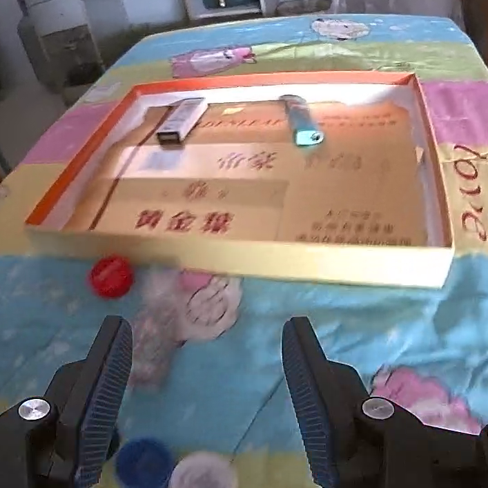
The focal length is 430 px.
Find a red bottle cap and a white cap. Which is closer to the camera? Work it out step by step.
Red bottle cap: at (112, 277), depth ≈ 27.8 cm
White cap: at (203, 483), depth ≈ 16.9 cm
Compare the depths: 16.9 < 27.8
Answer: white cap
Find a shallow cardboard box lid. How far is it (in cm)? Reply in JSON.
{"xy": [245, 259], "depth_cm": 25.5}
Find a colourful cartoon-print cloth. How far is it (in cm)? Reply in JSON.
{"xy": [480, 330], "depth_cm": 19.8}
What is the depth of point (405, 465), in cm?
5.9
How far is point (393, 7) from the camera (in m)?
1.347
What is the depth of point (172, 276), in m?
0.278
